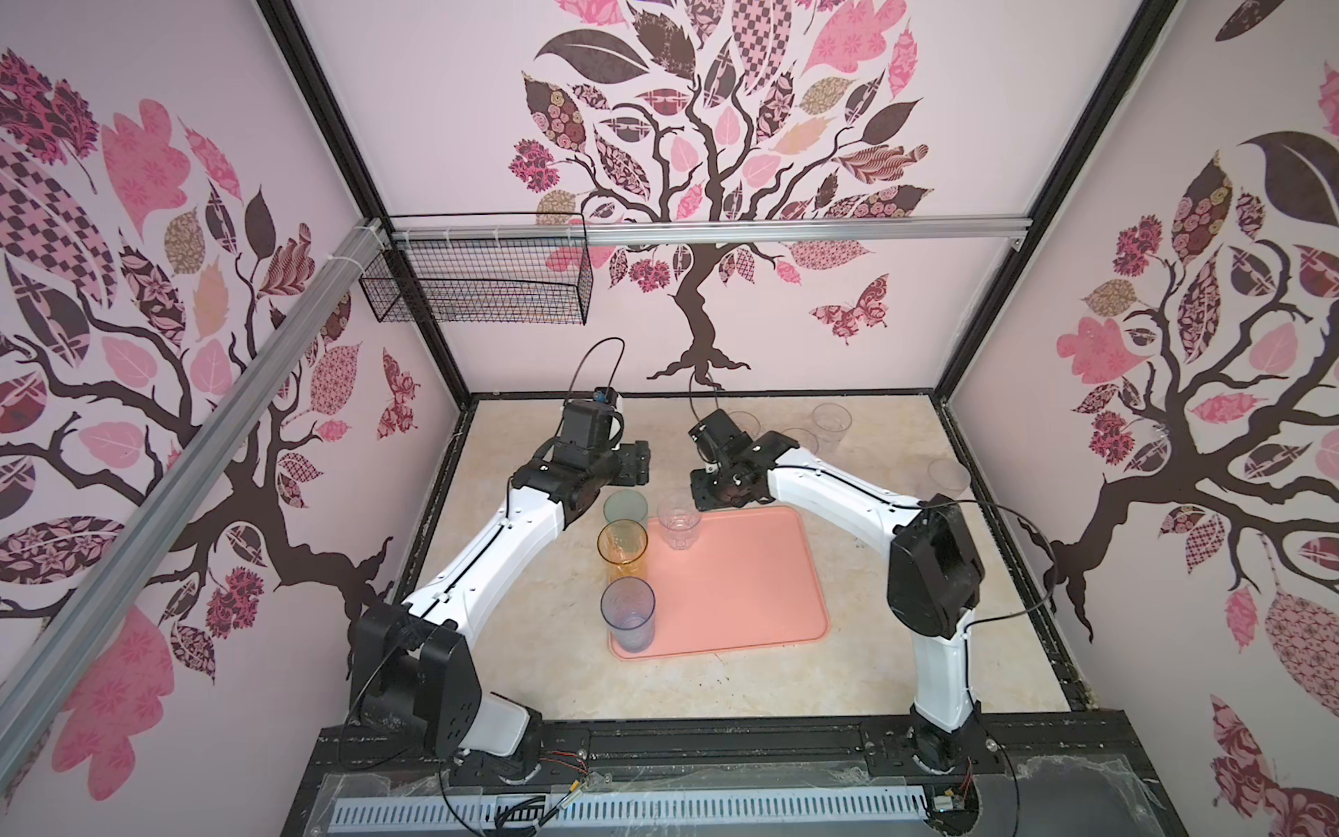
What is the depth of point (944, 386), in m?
1.238
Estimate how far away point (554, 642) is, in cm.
86.7
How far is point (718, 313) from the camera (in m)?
1.123
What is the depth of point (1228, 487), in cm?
63.3
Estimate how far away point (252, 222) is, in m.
0.661
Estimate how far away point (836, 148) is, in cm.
85.3
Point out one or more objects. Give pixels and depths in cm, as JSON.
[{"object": "clear cup", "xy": [828, 424], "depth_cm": 112.7}, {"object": "blue plastic cup", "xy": [628, 602], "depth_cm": 80.3}, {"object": "black base rail", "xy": [1049, 759], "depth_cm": 75.2}, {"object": "white slotted cable duct", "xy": [477, 808], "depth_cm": 71.7}, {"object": "clear dotted cup right row", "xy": [950, 476], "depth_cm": 100.7}, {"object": "black wire basket", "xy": [430, 269], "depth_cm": 96.1}]
